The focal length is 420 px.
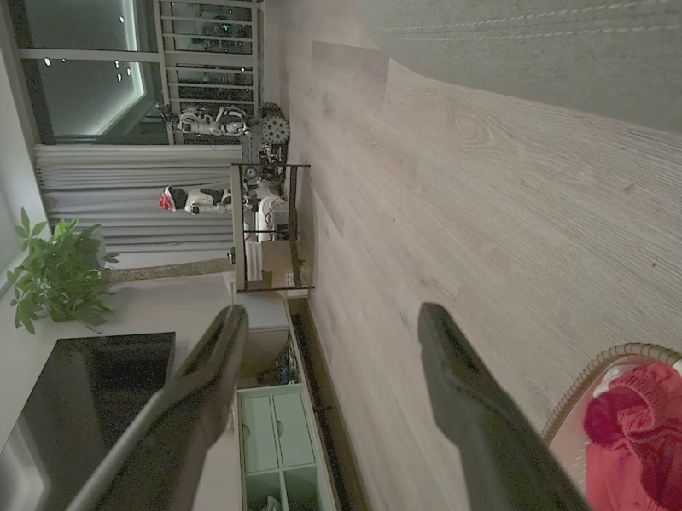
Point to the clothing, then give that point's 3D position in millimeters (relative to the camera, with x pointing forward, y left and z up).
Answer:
(671, 461), at (332, -254, -159)

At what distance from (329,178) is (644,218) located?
1.63 m

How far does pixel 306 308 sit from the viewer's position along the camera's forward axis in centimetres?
291.6

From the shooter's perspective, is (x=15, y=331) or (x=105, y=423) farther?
(x=15, y=331)

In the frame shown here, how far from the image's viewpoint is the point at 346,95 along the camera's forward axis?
1669 mm

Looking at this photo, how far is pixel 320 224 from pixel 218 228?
1889mm

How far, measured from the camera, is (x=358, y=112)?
5.002 ft

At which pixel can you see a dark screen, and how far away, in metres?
[72, 420], 2.175 metres

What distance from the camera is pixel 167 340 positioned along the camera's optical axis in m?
2.69

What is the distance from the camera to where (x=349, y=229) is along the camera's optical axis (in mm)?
1753

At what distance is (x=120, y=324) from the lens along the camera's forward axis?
291.2 centimetres

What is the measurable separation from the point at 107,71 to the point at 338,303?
311.6 cm

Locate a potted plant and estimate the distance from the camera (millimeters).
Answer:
(56,275), 3020 millimeters

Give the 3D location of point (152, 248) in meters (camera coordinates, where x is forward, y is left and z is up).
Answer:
(3.881, 1.729, 0.059)

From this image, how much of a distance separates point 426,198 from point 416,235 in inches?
4.32

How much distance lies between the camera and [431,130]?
988mm

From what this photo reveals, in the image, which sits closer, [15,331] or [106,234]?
[15,331]

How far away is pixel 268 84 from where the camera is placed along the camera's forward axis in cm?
368.0

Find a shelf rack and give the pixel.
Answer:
(265,224)

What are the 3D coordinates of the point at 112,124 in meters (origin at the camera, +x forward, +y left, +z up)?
(3.802, 2.077, 1.185)

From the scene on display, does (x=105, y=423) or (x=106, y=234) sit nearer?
(x=105, y=423)
